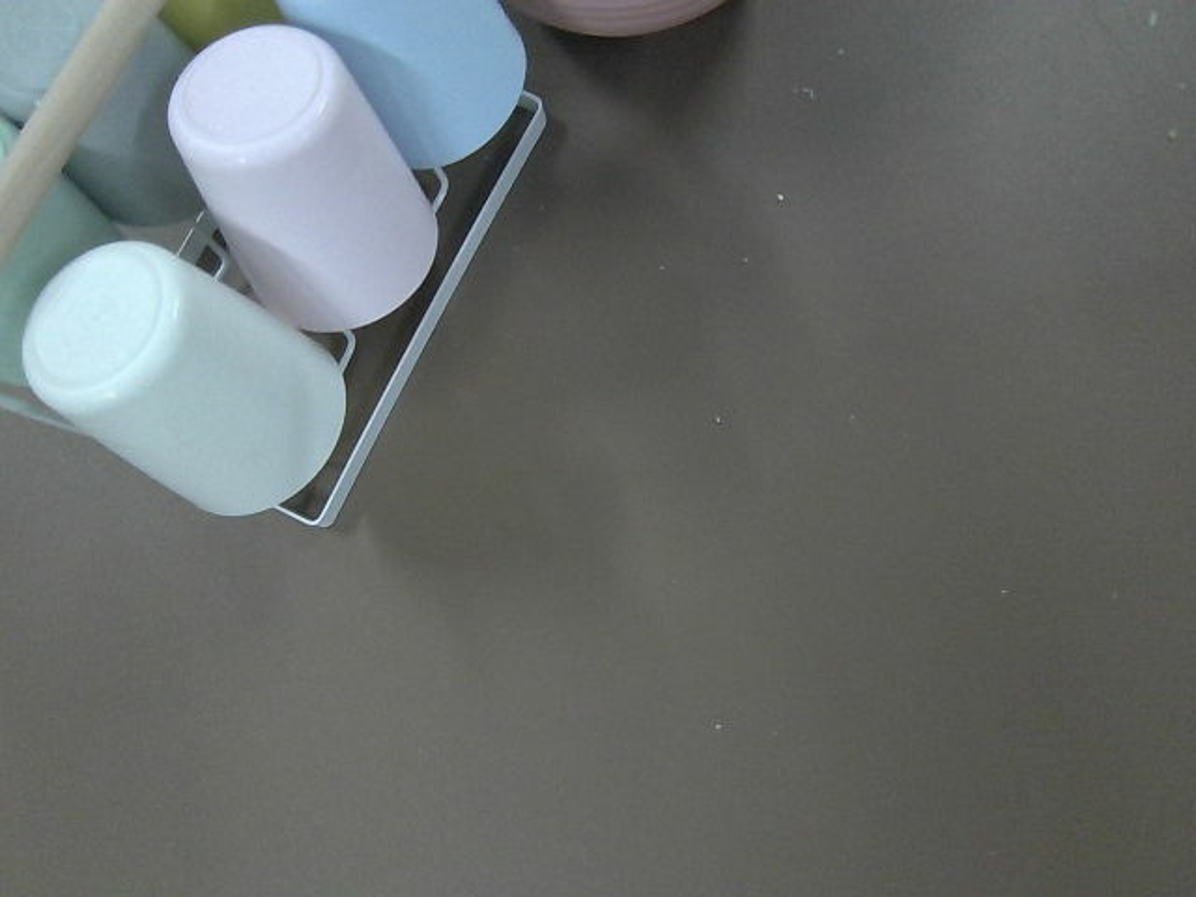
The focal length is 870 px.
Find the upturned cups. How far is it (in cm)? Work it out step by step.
Location: (298, 176)
Edges: (219, 227), (384, 128)
Apparent size = sqrt((384 - 219)**2 + (227 - 128)**2) = 192 px
Physical size ~ 6.4 cm
Depth = focal length * physical size / apparent size = 870 * 6.4 / 192 = 29.0 cm
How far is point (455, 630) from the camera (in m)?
0.390
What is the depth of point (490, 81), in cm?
32.2
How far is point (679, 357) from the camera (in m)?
0.402
